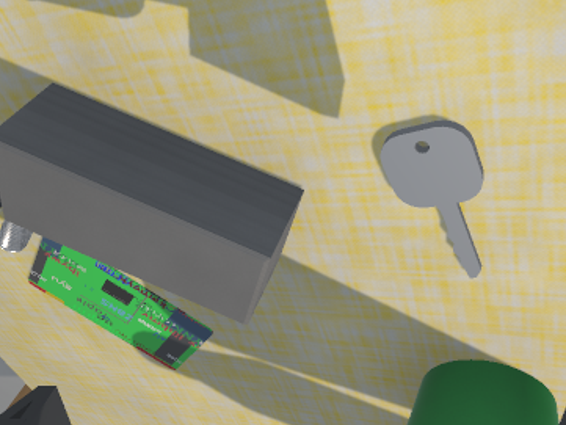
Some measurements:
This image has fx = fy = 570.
Report the depth difference of the block at (143,199) with respect to point (515,87). (in inches) No need to be exact.

about 1 inch

Report the depth difference of the card at (118,303) with respect to the key at (438,177). (in inches) No need to be exact.

about 4 inches

Report the depth difference of point (483,333) with respect to point (221,5). (in inches) No need to be exact.

about 2 inches

